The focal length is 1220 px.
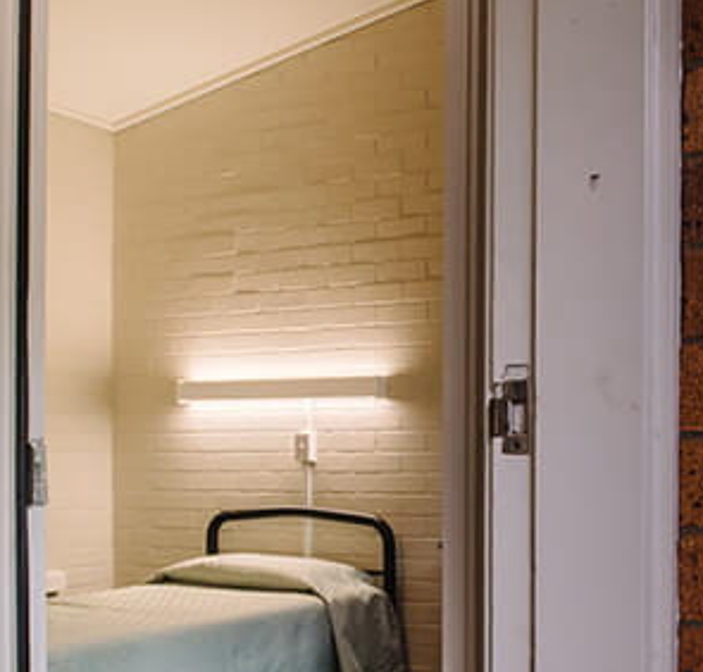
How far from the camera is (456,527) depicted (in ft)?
4.50

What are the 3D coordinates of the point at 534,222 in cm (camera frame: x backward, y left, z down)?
(-119, -18, -11)

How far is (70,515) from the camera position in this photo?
6.17m

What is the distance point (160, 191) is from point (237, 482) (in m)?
1.61

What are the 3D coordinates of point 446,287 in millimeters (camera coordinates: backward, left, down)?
(-1447, -113, -55)

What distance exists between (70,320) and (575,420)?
5.45 m

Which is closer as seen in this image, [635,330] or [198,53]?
[635,330]

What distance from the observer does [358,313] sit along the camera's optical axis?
5.88 m

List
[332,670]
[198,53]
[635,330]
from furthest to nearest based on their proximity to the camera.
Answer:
[198,53], [332,670], [635,330]

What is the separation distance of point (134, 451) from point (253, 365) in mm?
869

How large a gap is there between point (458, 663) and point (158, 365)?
5.22 metres

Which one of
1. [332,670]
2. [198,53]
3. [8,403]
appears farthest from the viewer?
[198,53]

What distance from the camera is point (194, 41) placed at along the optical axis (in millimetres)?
5979

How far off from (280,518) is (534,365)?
491 centimetres

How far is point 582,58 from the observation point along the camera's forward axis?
1.18 metres

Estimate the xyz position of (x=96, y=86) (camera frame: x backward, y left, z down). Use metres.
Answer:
(-6.31, 1.29, -1.25)

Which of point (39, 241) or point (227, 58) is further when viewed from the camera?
point (227, 58)

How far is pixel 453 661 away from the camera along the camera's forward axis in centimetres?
136

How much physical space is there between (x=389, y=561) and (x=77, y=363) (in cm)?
199

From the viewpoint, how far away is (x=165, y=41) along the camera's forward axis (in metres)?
5.93

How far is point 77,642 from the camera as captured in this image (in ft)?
12.2

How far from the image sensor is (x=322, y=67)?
20.1 feet

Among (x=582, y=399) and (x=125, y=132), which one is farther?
(x=125, y=132)
